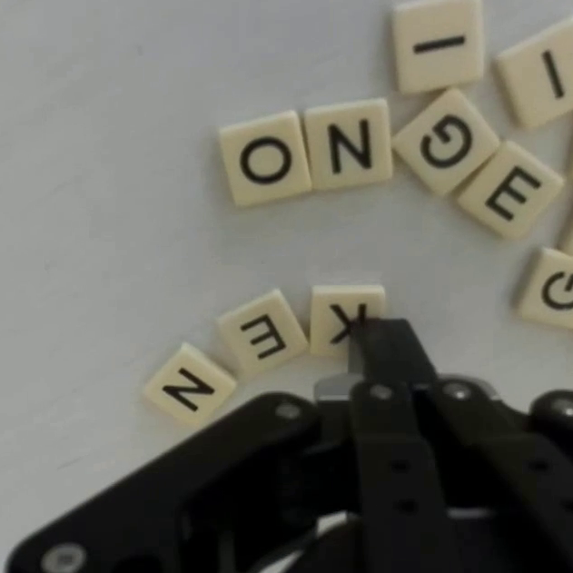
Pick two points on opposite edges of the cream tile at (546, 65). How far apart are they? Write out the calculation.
True size ≈ 1.9 cm
Endpoints: (533, 37), (569, 111)
Size in pixels = sqrt((569 - 533)^2 + (111 - 37)^2) = 82 px
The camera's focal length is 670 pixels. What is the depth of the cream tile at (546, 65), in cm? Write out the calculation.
Distance = focal length * true size / size in pixels = 670 * 1.9 / 82 = 15.5 cm
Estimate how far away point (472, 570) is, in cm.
8.5
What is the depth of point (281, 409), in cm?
11.9
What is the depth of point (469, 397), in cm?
12.6
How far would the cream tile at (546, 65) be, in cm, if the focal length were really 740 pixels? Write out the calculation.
Distance = focal length * true size / size in pixels = 740 * 1.9 / 82 = 17.1 cm
